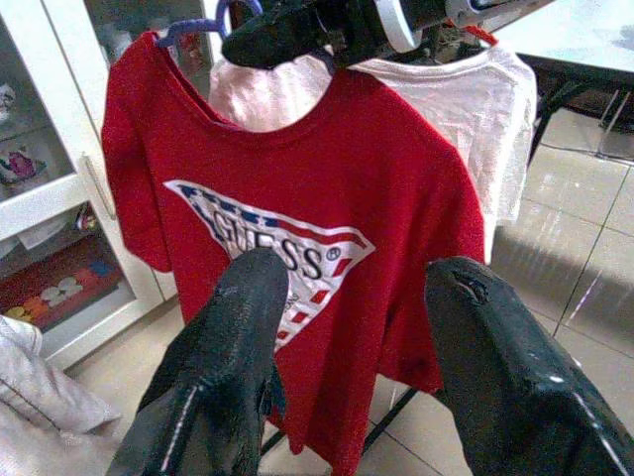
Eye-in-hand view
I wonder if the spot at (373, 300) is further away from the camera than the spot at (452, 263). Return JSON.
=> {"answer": true}
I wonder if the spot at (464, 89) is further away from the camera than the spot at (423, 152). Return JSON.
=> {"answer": true}
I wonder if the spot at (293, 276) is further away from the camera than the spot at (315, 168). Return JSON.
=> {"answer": true}
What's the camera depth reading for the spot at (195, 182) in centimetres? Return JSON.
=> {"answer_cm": 40.2}
